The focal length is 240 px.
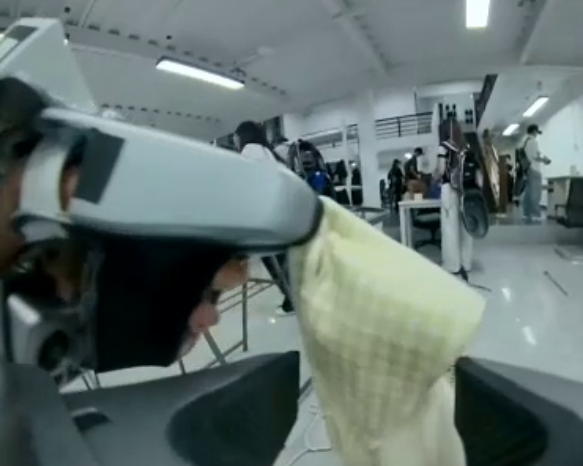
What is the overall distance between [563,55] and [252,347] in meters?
4.994

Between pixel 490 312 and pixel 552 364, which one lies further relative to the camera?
pixel 490 312

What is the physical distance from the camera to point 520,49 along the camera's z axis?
1.654 metres

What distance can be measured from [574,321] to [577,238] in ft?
8.111

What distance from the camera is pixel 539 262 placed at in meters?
1.633

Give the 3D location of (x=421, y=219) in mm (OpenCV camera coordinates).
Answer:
(1712, -194, 2835)

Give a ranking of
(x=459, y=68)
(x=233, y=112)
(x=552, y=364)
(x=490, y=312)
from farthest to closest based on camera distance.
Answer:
(x=233, y=112), (x=459, y=68), (x=490, y=312), (x=552, y=364)

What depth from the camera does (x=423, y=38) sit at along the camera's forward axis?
2211 millimetres

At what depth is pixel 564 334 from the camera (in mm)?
685

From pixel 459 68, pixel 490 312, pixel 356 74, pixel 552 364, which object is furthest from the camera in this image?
pixel 356 74

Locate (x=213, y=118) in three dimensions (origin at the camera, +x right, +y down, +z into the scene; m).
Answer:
(-1.813, -2.459, 5.193)

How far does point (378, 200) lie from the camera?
141.42 inches

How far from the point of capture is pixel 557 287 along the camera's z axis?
3.629 feet

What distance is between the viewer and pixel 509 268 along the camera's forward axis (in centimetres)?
171.8

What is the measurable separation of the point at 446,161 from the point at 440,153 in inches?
4.16

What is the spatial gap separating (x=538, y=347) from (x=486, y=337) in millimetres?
311

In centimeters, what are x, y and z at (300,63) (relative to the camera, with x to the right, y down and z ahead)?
(-2.5, -246.8, 316.4)

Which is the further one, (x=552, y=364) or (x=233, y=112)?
(x=233, y=112)

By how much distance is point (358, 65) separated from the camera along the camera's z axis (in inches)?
122.77

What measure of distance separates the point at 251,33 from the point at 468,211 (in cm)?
307.7

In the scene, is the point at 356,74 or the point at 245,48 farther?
the point at 356,74

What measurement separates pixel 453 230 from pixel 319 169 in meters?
1.431

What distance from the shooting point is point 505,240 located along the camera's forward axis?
2.494 metres
